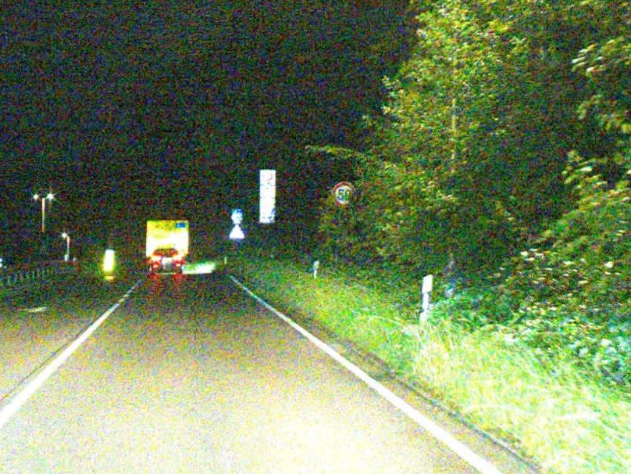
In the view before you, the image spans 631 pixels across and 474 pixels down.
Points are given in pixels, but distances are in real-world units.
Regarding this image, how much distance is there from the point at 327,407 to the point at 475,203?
276 inches

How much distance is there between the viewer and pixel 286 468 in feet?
57.9

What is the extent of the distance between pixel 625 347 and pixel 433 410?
4057 mm

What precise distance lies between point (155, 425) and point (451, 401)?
3823 millimetres

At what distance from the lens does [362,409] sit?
2335 cm

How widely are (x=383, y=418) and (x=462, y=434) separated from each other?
6.10 feet

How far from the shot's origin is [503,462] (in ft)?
59.8

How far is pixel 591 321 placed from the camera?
74.0ft

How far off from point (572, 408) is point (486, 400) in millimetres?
4717

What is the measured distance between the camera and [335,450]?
19.2 meters

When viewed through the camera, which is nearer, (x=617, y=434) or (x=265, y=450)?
(x=617, y=434)

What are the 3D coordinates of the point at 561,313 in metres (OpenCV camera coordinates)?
(2.23, 0.68, 24.34)

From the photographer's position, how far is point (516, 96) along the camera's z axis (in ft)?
100

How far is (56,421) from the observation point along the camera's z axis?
2219 cm

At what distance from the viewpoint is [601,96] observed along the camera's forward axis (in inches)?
1162

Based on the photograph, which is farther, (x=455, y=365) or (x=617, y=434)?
(x=455, y=365)

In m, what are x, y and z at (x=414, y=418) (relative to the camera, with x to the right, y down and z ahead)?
(0.83, 1.51, 22.58)

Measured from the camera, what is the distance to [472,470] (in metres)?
17.6

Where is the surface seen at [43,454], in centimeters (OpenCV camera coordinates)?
(-192, 153, 1881)

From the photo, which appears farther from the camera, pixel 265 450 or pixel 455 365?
pixel 455 365

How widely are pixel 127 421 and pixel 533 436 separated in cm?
389

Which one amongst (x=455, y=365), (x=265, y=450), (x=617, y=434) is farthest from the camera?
(x=455, y=365)

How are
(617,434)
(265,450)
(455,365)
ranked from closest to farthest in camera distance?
(617,434), (265,450), (455,365)
